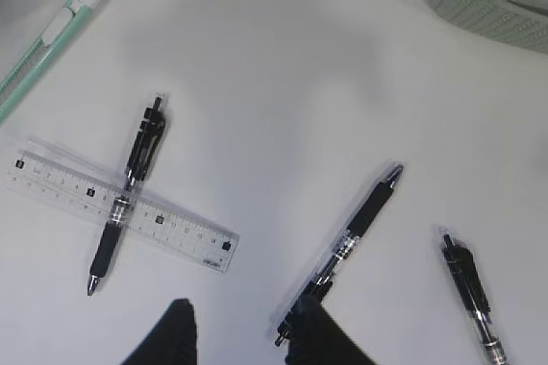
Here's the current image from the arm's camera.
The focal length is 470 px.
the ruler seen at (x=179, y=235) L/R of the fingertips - Left
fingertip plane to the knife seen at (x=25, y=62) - 25.4 cm
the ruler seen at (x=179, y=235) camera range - 33.4 cm
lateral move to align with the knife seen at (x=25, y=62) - Left 14.6 cm
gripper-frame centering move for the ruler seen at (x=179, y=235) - Left 3.8 cm and down 8.0 cm
